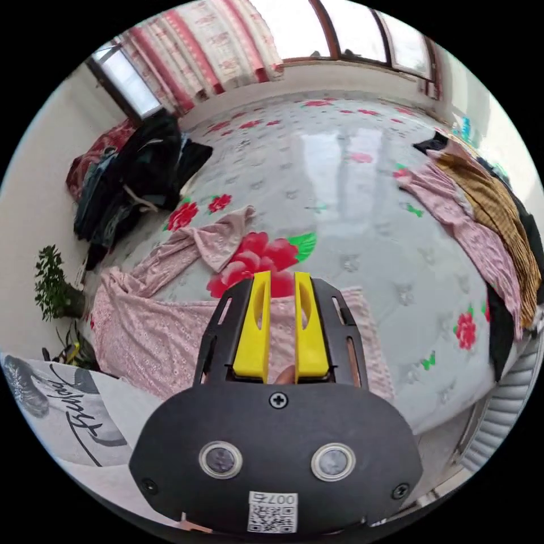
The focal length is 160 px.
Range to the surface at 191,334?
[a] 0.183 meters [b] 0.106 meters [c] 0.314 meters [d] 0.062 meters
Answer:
[c] 0.314 meters
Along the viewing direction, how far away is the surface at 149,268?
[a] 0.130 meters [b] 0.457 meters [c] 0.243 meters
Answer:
[b] 0.457 meters
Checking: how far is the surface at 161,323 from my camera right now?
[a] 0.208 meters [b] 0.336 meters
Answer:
[b] 0.336 meters
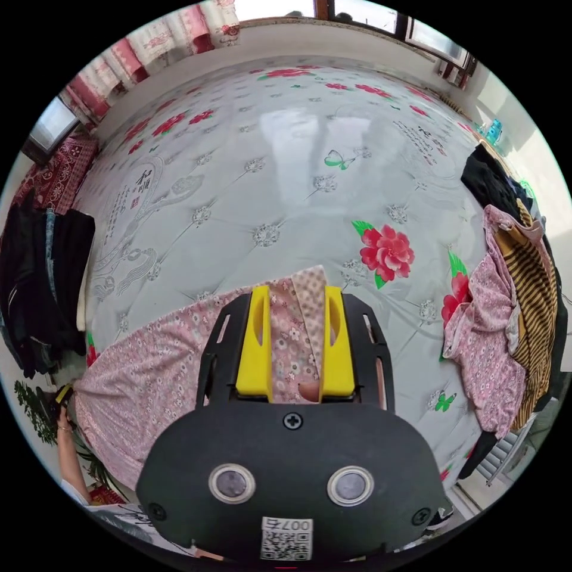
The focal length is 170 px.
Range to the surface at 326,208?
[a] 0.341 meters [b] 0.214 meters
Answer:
[b] 0.214 meters
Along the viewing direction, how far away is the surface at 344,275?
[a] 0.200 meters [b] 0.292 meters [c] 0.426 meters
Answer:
[a] 0.200 meters
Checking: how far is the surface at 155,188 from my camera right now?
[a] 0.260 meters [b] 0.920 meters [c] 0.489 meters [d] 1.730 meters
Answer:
[a] 0.260 meters
